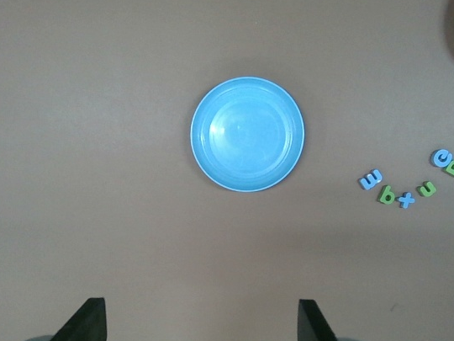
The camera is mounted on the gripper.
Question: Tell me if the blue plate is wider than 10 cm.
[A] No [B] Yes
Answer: [B]

